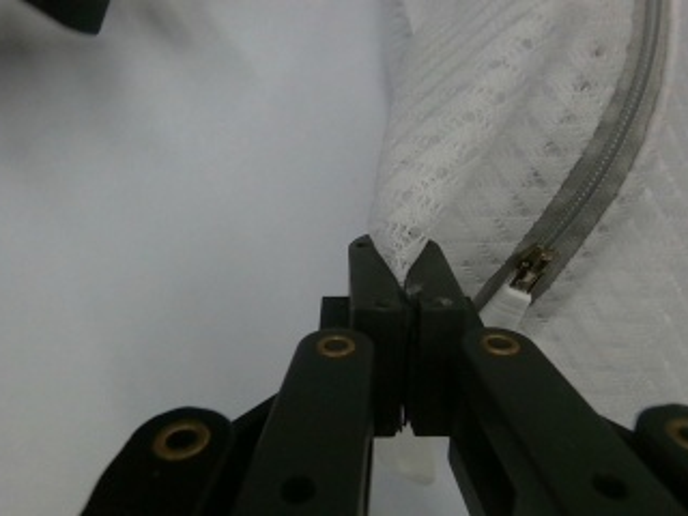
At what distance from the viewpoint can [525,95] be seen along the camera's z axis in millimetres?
115

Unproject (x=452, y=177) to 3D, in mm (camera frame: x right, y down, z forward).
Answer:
(26, -19, 109)

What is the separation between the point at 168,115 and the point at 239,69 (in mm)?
43

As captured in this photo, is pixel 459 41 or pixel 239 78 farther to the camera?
pixel 239 78

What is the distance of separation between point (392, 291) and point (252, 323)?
115mm

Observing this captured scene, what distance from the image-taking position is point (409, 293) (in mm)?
88

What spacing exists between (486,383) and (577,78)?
0.09 meters

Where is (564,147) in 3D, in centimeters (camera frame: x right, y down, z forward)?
(5.6, -2.8, 11.6)

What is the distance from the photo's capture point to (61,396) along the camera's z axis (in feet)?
0.65

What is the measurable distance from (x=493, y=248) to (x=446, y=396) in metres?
0.05

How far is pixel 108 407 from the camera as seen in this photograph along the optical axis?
0.19 m

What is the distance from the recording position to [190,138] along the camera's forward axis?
23.3 cm

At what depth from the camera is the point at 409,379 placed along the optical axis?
0.08 meters

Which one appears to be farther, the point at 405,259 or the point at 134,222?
the point at 134,222

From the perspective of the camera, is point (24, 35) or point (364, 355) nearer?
point (364, 355)

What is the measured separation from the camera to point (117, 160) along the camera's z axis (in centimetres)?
23.8

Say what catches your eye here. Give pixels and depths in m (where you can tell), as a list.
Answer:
- mesh [510, 140]
- grey zipper [598, 175]: 0.113 m

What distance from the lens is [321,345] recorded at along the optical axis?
0.07 meters
